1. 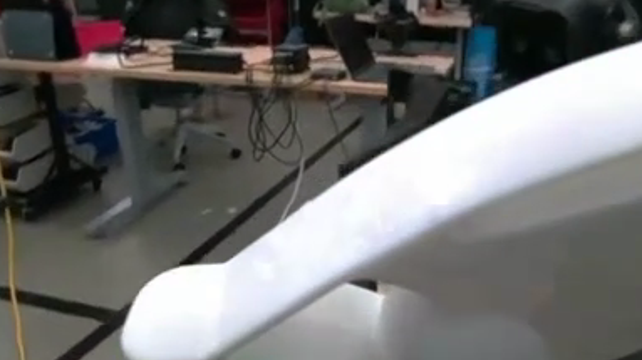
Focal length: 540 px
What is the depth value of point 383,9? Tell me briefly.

3.56 m.

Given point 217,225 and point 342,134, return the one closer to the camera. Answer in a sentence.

Point 217,225 is nearer the lens.

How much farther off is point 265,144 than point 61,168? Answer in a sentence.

Point 265,144 is farther by 0.63 m.

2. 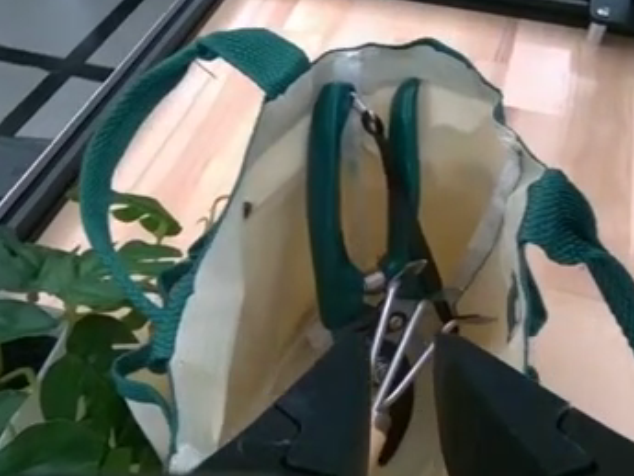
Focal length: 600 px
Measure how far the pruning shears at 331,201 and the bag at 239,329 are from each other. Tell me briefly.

Roughly 0.06 m.

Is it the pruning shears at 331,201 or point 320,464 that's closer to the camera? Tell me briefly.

Closer: point 320,464

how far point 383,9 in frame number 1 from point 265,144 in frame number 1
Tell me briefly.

Just about 1.17 m.

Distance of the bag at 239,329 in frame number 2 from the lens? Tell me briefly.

Looks like 0.17 m.

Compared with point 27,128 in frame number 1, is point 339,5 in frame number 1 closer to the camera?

No

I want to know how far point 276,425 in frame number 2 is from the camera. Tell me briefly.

Around 0.07 m.

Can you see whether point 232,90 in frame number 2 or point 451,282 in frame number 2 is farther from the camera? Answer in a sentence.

Point 232,90 in frame number 2 sits farther back.

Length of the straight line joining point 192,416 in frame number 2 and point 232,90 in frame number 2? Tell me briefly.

Somewhere around 0.34 m.

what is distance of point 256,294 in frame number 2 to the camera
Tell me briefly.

0.18 m from the camera.

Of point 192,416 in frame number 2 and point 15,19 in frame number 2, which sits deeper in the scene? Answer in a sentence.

I think point 15,19 in frame number 2.

